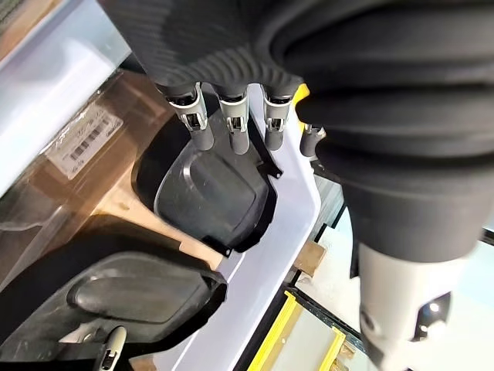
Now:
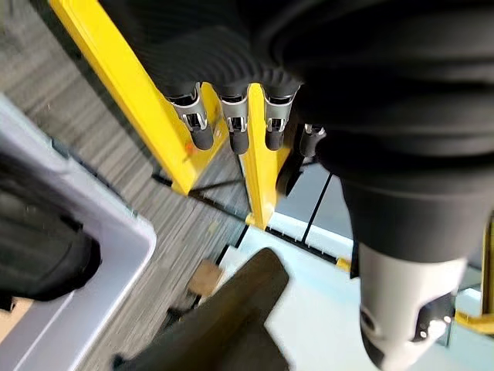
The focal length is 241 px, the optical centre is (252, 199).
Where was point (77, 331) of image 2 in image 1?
[258, 284]
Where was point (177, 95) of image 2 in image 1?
on the gripper
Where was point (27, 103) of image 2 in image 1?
hidden
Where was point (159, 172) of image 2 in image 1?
hidden
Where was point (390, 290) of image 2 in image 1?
on the gripper
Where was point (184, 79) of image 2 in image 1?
on the gripper
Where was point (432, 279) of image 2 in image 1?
on the gripper
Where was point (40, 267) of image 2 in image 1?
[235, 218]
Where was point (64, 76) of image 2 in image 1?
hidden
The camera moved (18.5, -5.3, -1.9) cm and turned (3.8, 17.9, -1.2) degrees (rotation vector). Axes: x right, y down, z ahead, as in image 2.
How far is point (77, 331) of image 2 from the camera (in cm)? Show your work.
Match in image 1: (258, 284)
Lens distortion: small
With the camera's turn undone = (258, 284) rotated by (-3.8, -17.9, 1.2) degrees = (178, 306)
Shift in x = 178 − 77 = 101 px
Pixels from centre = 178 − 252 = -74 px
Depth = (focal length × move right − pixels from centre × move ahead) / shift = (241 × 18.5 − (-74) × (-1.9)) / 101 = (4458.5 − 140.6) / 101 = 4317.9 / 101 = 42.8 cm
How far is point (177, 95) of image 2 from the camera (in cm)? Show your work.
Match in image 1: it moves with the camera, so can't triangulate
Estimated depth ≈ 11.2 cm
